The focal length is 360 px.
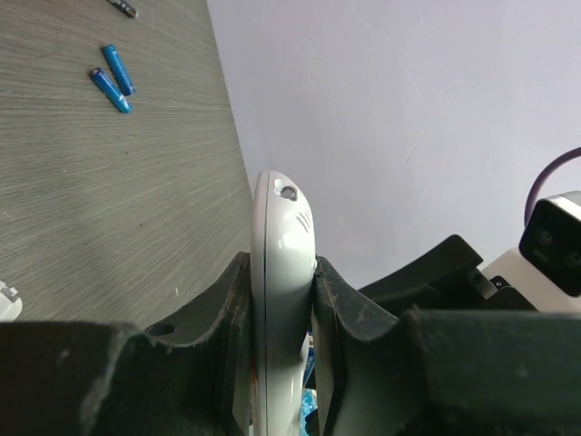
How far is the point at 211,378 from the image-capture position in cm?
6.1

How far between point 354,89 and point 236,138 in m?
0.234

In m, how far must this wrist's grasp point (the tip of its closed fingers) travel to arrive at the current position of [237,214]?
0.445

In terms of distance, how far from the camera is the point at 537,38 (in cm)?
59.6

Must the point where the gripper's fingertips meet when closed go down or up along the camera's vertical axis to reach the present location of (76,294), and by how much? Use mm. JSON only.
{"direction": "down", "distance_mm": 31}

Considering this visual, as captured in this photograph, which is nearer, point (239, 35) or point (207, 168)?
point (207, 168)

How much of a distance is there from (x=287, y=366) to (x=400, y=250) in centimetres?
65.0

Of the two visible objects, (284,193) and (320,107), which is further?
(320,107)

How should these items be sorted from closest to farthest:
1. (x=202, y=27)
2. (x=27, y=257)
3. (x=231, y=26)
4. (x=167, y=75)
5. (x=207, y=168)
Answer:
(x=27, y=257) → (x=167, y=75) → (x=207, y=168) → (x=202, y=27) → (x=231, y=26)

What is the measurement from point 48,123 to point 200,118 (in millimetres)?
273

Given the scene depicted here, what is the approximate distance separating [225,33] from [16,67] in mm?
493

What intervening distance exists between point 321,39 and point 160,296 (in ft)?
1.728

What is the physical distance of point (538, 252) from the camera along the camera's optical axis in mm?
193

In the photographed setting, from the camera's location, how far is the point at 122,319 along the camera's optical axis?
0.273 metres

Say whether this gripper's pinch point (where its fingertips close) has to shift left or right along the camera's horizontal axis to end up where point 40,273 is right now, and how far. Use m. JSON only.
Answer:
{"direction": "left", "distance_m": 0.146}

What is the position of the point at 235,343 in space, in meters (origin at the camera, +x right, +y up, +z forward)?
(-0.013, -0.028, 0.081)

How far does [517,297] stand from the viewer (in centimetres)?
17.9

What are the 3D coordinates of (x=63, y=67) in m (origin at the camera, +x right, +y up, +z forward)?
(-0.166, 0.110, 0.256)

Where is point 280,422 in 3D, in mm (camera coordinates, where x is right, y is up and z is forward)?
(-4, -79, 137)

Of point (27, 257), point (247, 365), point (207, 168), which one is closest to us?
point (247, 365)

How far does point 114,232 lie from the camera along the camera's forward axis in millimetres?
282

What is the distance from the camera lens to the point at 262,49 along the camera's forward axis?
64.6 cm

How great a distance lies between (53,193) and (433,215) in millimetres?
639

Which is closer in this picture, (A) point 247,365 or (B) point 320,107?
(A) point 247,365

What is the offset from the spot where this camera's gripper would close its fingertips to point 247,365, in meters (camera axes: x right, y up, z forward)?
(-0.010, -0.026, -0.041)

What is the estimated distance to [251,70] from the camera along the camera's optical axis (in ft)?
2.158

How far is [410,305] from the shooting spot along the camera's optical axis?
0.199 m
